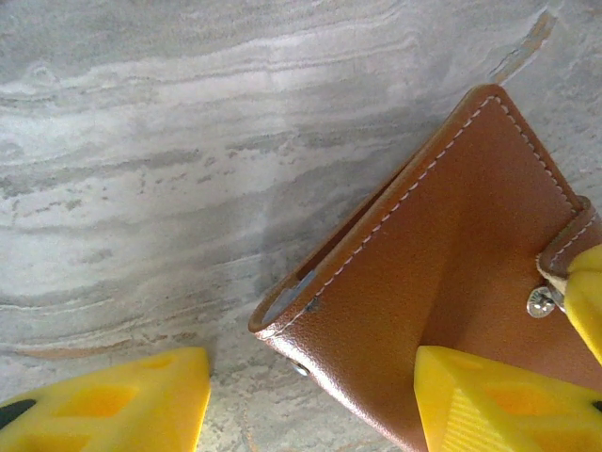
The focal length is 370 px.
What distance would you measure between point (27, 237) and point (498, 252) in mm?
106

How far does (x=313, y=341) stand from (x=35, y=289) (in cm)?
6.2

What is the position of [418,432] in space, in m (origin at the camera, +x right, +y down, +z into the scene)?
(0.029, 0.053, 0.094)

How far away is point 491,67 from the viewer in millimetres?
96

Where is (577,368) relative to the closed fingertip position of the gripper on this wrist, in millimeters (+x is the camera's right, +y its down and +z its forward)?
(74, 5, 9)

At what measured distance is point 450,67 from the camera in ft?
0.307

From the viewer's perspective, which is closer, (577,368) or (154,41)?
(154,41)

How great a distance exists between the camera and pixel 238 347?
94 millimetres

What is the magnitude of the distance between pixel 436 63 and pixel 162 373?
9.6cm

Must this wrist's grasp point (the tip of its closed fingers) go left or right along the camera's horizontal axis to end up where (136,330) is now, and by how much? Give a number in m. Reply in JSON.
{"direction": "left", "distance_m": 0.041}

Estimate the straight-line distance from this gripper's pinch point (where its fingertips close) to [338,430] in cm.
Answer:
2.9

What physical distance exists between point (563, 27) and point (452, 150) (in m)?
0.057

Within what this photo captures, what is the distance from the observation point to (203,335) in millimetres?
91

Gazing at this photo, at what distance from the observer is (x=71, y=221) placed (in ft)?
0.259

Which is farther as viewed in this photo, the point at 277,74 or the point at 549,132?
the point at 549,132

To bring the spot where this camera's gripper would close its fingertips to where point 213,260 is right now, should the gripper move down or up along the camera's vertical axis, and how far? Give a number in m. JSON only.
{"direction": "up", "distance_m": 0.027}

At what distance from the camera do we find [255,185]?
0.286ft

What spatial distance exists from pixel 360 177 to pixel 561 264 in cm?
5.4

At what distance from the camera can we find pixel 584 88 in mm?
105

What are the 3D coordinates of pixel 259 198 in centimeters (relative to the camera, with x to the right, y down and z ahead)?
(-1.1, -0.7, 8.8)

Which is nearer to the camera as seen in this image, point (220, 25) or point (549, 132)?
point (220, 25)

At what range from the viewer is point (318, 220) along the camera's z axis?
0.305 feet

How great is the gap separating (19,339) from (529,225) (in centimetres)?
12.1

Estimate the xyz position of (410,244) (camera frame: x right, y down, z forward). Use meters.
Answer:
(0.023, 0.004, 0.081)

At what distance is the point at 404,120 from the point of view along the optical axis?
93mm
